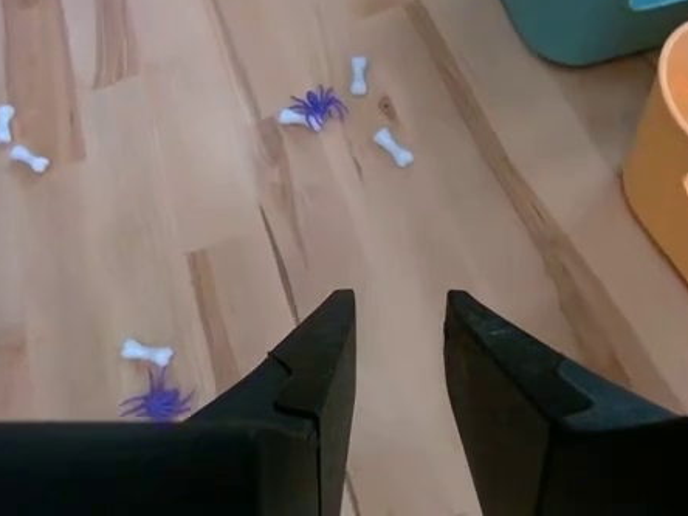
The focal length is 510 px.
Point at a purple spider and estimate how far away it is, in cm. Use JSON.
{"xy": [318, 106], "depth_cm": 28.6}
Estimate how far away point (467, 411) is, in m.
0.088
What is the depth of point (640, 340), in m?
0.223
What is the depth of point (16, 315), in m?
0.256
